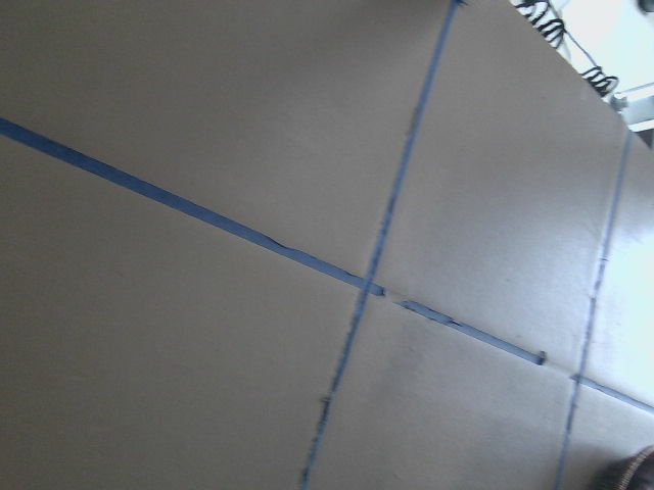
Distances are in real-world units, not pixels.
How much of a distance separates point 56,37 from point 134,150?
0.088 meters

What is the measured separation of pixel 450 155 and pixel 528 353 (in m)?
0.311

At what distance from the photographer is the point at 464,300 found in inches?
22.97

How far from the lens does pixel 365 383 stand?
48.4 centimetres

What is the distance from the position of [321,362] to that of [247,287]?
108 millimetres

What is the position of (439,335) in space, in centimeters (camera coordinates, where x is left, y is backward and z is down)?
(-13.1, -55.5, 10.2)

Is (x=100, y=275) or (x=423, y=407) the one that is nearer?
(x=100, y=275)

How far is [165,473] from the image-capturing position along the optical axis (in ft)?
1.183

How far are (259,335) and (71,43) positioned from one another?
0.856 ft

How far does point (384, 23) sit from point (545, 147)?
337 mm

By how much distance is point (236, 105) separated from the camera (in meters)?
0.401

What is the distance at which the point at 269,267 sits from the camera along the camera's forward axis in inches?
16.46

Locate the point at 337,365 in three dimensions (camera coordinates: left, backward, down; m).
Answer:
(-0.010, -0.463, 0.115)

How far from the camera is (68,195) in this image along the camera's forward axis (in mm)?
324

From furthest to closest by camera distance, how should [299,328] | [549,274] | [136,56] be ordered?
[549,274] > [299,328] > [136,56]

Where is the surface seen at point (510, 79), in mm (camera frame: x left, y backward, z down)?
(-250, -648, -230)

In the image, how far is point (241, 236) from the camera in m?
0.402

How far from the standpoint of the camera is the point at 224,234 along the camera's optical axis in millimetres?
393

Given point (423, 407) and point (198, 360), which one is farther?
point (423, 407)

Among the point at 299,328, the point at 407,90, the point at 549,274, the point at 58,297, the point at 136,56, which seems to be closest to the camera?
the point at 58,297

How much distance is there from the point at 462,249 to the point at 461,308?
7.2cm

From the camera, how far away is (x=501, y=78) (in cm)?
63.5

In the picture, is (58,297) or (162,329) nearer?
(58,297)
